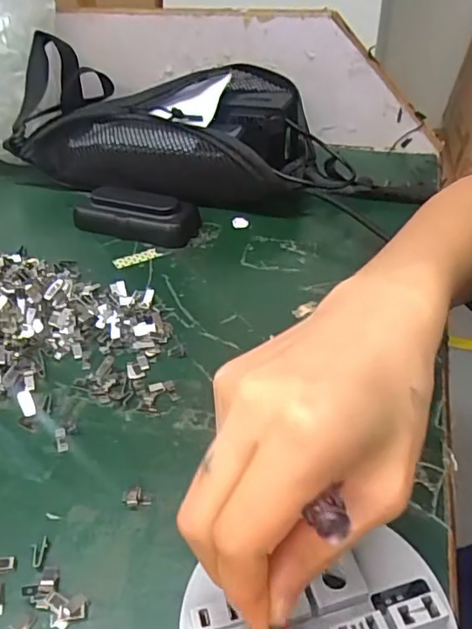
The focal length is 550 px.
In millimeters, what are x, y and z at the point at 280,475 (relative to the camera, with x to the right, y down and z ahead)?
(13, 47, 163)

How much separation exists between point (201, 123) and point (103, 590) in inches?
15.03

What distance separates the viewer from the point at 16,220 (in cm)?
51.6

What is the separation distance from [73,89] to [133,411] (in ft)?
1.370

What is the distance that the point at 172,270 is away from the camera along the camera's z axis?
427 millimetres

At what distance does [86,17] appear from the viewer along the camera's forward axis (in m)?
0.574

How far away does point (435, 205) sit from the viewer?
1.066 ft

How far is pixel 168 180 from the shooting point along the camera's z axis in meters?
0.488

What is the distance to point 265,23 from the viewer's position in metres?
0.542

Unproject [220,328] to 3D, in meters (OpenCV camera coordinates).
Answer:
(-0.011, 0.009, 0.375)

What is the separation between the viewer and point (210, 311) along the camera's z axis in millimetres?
386

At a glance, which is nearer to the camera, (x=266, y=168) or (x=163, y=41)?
(x=266, y=168)

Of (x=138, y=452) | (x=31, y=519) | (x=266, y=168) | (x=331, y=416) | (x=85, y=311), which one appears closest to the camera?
(x=331, y=416)

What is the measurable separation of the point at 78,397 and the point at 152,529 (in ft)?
0.331

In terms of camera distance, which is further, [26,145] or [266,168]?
[26,145]

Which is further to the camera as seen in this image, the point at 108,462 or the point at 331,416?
the point at 108,462

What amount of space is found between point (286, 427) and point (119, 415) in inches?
6.89

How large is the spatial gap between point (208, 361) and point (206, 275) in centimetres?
9.2

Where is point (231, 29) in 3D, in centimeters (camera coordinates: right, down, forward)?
(-0.4, -29.1, 55.4)

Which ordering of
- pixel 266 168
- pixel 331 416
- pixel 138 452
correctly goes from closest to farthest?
pixel 331 416 → pixel 138 452 → pixel 266 168

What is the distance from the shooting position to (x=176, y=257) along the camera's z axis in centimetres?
44.1

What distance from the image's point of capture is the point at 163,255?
444 mm

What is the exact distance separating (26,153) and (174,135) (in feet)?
0.488
